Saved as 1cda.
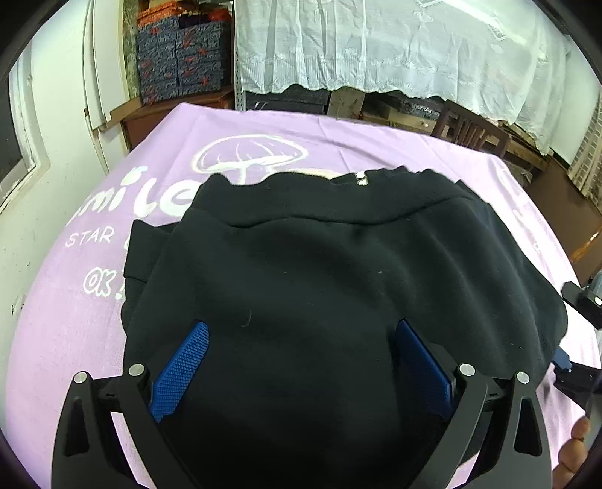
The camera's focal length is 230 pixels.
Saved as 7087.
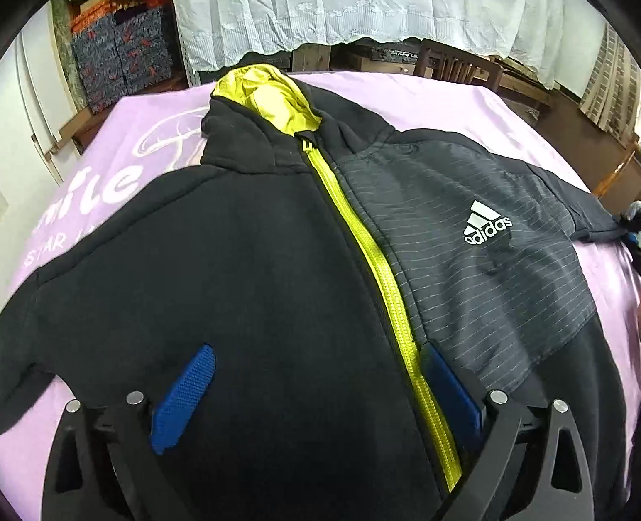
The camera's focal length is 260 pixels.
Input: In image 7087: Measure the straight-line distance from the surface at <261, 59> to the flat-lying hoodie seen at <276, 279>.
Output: ~103.3 centimetres.
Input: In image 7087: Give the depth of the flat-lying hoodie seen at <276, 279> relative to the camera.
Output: ~12.8 centimetres.
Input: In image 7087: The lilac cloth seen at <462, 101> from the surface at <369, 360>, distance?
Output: ~50.0 centimetres.
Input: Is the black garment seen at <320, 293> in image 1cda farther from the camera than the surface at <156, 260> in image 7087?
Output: No.
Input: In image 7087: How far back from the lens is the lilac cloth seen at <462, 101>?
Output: ~36.1 centimetres.
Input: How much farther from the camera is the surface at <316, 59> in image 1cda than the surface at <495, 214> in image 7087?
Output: 50.4 centimetres.
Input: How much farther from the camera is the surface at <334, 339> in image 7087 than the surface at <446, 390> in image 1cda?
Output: 5.5 centimetres.
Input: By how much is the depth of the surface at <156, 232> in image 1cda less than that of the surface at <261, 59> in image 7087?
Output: 61.4 centimetres.
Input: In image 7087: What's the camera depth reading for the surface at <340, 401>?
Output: ~9.5 centimetres.
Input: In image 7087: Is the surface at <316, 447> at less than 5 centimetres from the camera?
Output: No.
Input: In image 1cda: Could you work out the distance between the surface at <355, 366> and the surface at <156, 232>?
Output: ~14.5 centimetres.
